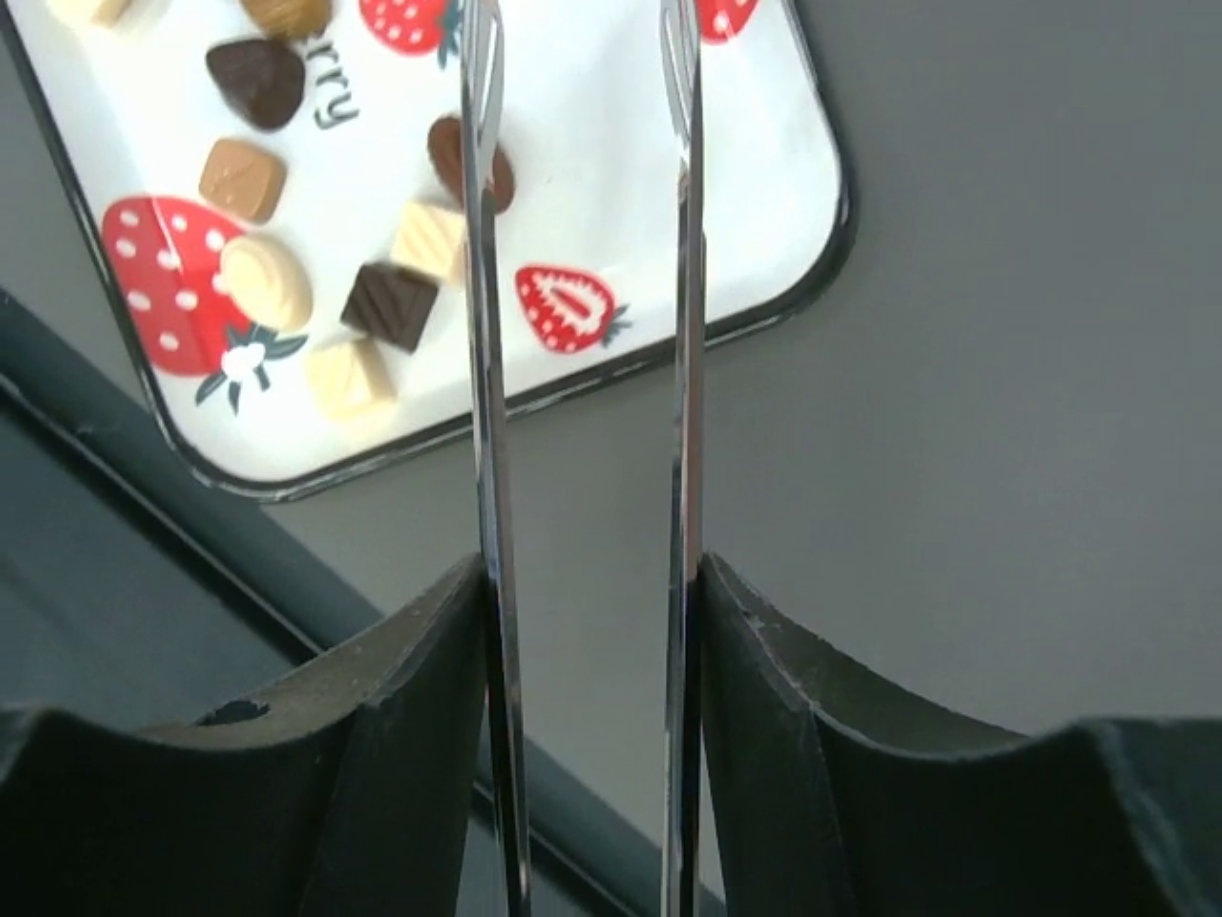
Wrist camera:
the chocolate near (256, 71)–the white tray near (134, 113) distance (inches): 2
